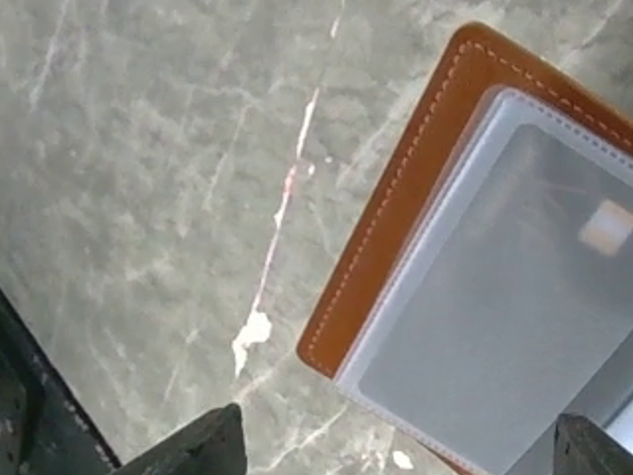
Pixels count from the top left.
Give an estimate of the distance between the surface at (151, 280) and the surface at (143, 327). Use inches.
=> 1.0
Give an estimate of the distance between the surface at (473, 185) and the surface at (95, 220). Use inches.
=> 10.4
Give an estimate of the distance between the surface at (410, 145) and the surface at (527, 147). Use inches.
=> 1.1
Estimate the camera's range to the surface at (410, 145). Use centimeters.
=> 19.1
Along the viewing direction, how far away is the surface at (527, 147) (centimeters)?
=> 17.2
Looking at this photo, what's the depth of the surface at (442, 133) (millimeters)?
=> 185
